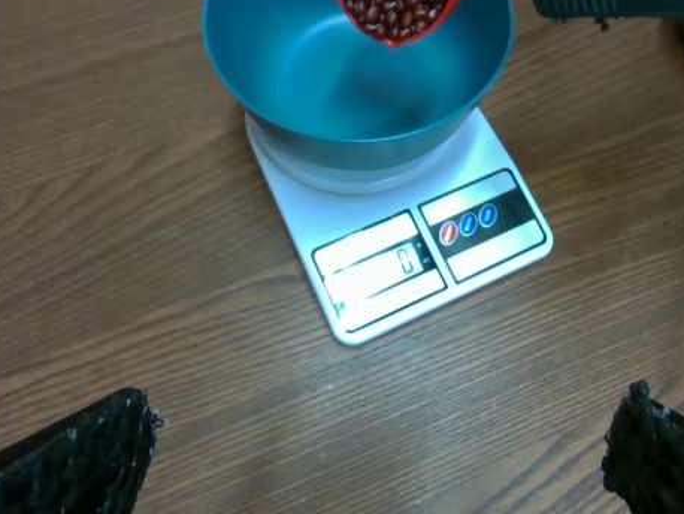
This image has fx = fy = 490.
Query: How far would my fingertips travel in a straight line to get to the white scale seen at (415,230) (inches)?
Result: 8.4 inches
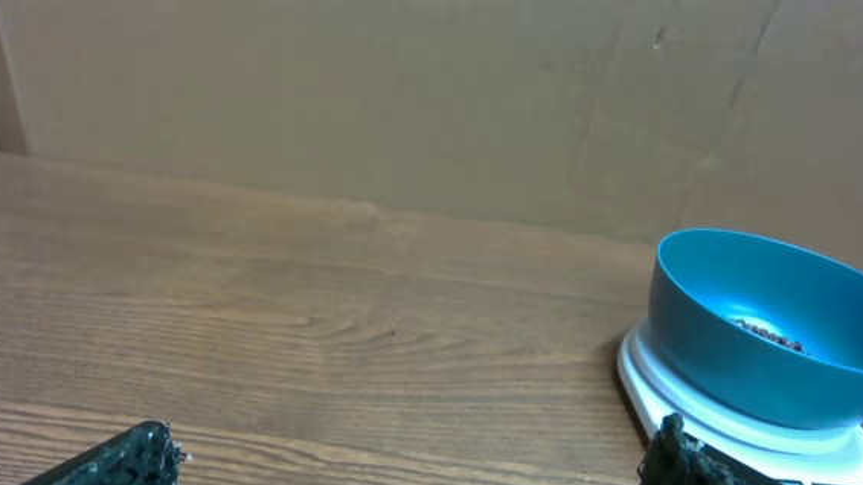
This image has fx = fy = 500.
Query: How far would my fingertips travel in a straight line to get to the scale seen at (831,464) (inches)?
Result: 13.2 inches
